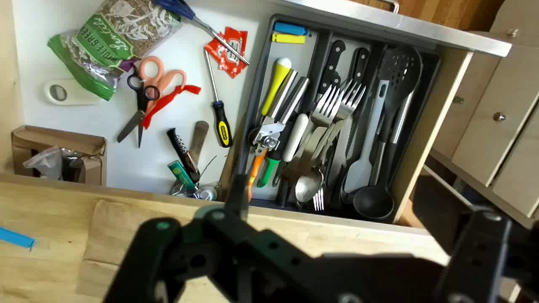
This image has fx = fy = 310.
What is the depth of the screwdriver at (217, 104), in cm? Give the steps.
Actual span ≈ 19.0 cm
Endpoints: (204, 49), (227, 147)
Apparent span = √((227 - 204)² + (147 - 49)²) = 101 px
Distance = focal length · actual span / apparent span = 310 · 19.0 / 101 = 58.3 cm
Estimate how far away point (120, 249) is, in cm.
50.0
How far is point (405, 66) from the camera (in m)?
0.57
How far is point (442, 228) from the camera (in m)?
0.13
